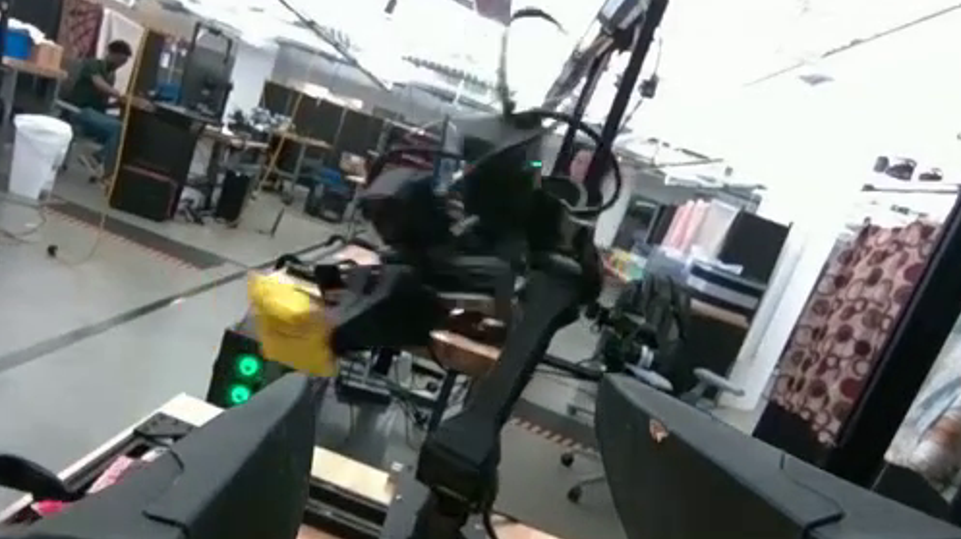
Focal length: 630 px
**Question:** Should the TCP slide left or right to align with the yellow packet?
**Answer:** left

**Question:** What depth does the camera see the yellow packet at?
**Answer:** 399 mm

